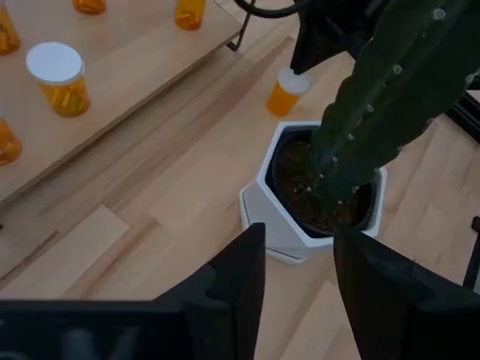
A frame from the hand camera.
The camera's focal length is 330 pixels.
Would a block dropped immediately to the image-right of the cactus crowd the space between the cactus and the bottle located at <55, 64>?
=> No
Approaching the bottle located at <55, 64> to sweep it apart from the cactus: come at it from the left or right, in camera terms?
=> Right
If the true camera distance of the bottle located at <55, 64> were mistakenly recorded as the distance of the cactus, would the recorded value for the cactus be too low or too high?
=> Too high
